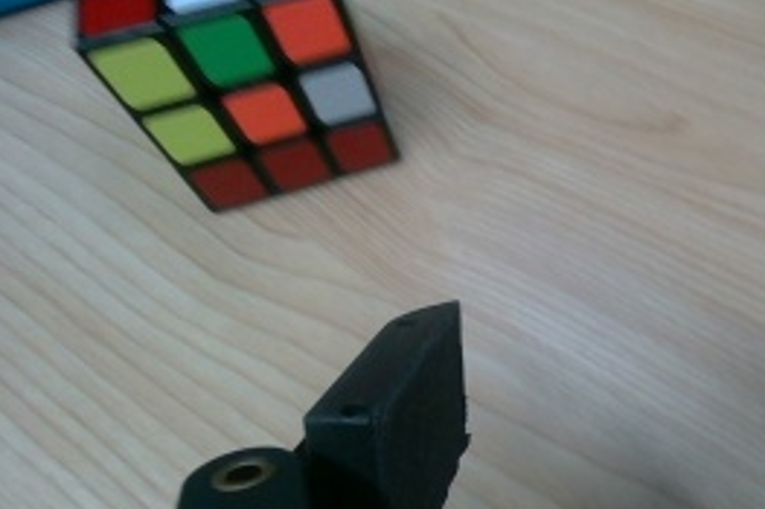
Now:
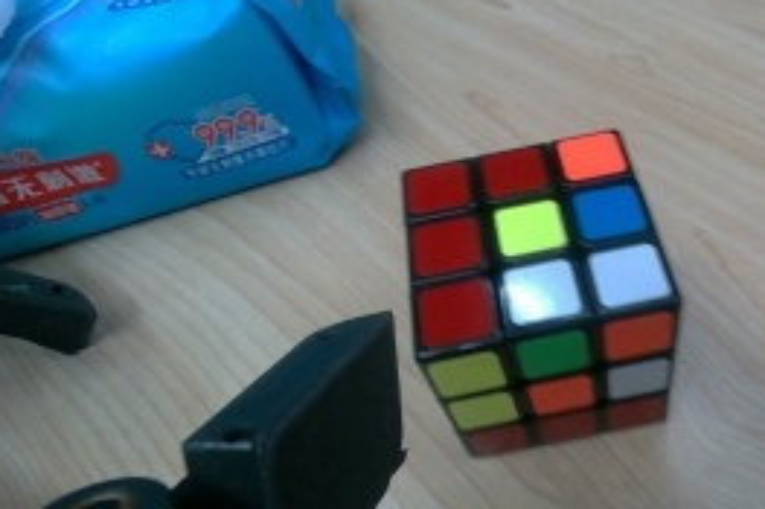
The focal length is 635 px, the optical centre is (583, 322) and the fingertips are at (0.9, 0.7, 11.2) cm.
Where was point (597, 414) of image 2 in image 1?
[320, 148]
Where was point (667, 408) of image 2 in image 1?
[396, 146]
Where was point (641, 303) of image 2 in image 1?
out of view
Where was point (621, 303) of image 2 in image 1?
out of view
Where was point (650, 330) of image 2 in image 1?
[316, 20]
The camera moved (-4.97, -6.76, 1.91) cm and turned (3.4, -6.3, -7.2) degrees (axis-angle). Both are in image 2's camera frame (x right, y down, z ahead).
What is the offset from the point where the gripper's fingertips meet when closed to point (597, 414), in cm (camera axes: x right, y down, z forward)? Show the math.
Same point in image 1: (320, 148)
Lens distortion: small
Without the rotation = (320, 148) rotated by (-3.4, 6.3, 7.2) degrees = (422, 168)
Disparity in y = 168 - 414 = -246 px
Pixels from centre = 168 - 322 = -154 px
Depth = (focal length · move down - pixels from centre · move ahead) / disparity = (635 · (-6.76) - (-154) · 1.91) / (-246) = (-4292.6 - (-294.14)) / (-246) = -3998.46 / (-246) = 16.3 cm
Right of the camera = (x - centre x) · depth / focal length = (597 - 583) · 16.3 / 635 = 0.4 cm
Down from the camera = (y - centre y) · depth / focal length = (414 - 322) · 16.3 / 635 = 2.4 cm
Offset = (right, down, depth) - fingertips = (0.4, 2.4, 16.3) - (0.9, 0.7, 11.2) = (-0.5, 1.7, 5.1) cm
Between the fingers? no
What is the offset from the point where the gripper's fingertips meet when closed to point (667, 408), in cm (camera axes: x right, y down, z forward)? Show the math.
Same point in image 1: (396, 146)
Lens distortion: small
Without the rotation = (396, 146) rotated by (-3.4, 6.3, 7.2) degrees = (492, 173)
Disparity in y = 173 - 408 = -235 px
Pixels from centre = 173 - 322 = -149 px
Depth = (focal length · move down - pixels from centre · move ahead) / disparity = (635 · (-6.76) - (-149) · 1.91) / (-235) = (-4292.6 - (-284.59)) / (-235) = -4008.01 / (-235) = 17.1 cm
Right of the camera = (x - centre x) · depth / focal length = (667 - 583) · 17.1 / 635 = 2.3 cm
Down from the camera = (y - centre y) · depth / focal length = (408 - 322) · 17.1 / 635 = 2.3 cm
Offset = (right, down, depth) - fingertips = (2.3, 2.3, 17.1) - (0.9, 0.7, 11.2) = (1.4, 1.6, 5.9) cm
Between the fingers? no
